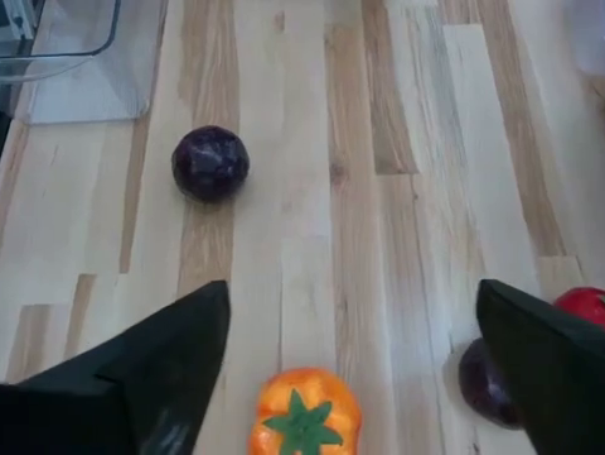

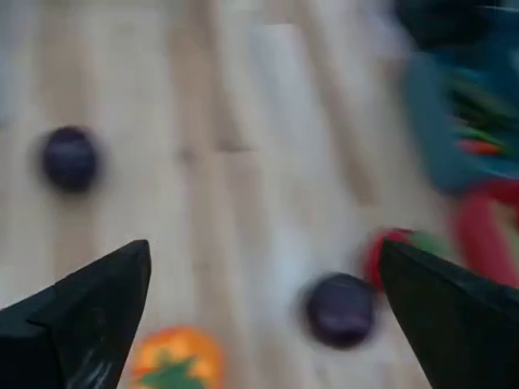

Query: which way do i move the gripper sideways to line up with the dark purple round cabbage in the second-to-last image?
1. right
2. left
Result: 2
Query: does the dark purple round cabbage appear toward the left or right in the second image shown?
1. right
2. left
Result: 1
